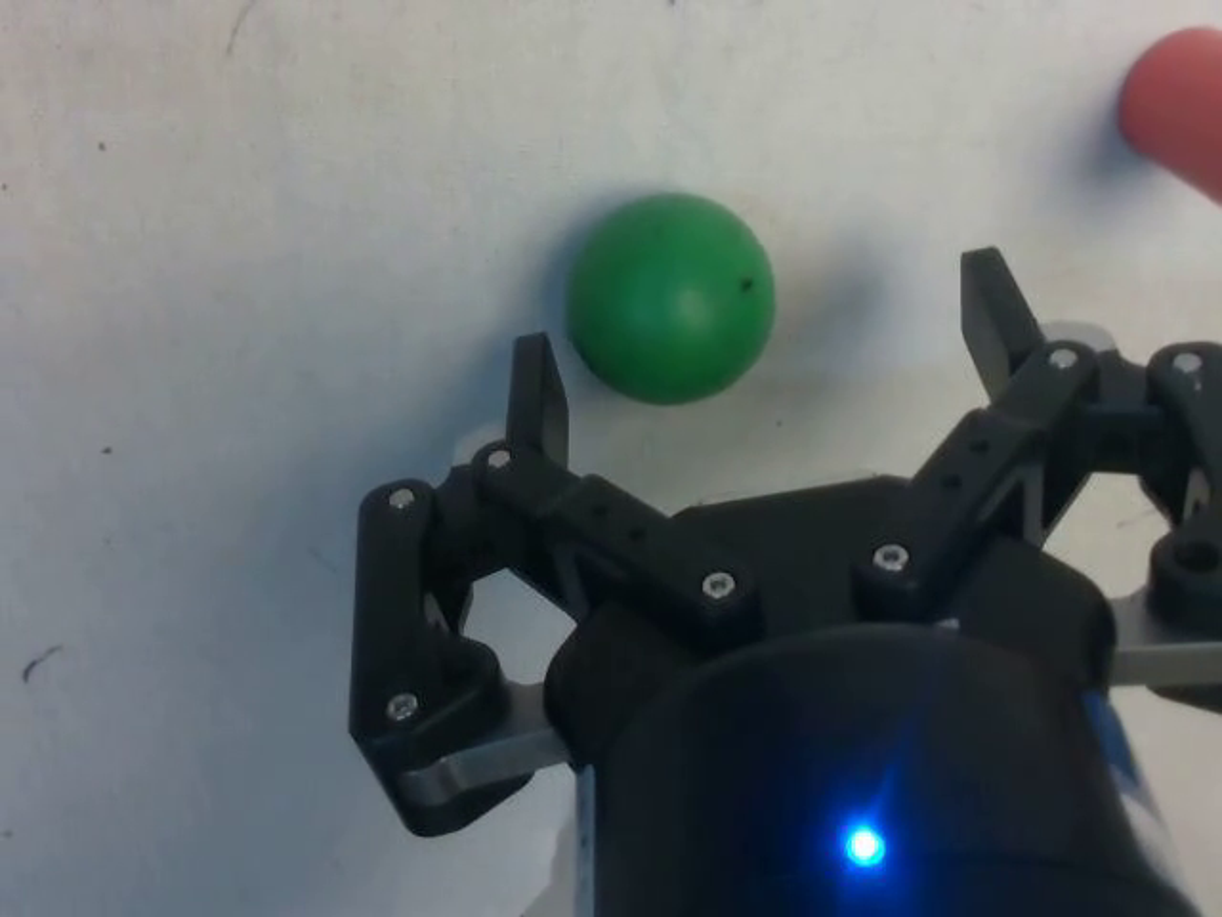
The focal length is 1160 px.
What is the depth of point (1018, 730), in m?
0.110
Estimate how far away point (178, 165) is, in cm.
23.0
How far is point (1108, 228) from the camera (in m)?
0.274
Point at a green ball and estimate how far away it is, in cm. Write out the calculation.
Location: (673, 300)
Endpoints: (671, 193), (671, 404)
Size in pixels = 404 − 193 = 211 px
Real size ≈ 4.2 cm
Depth = focal length × real size ÷ size in pixels = 1160 × 4.2 ÷ 211 = 23.1 cm
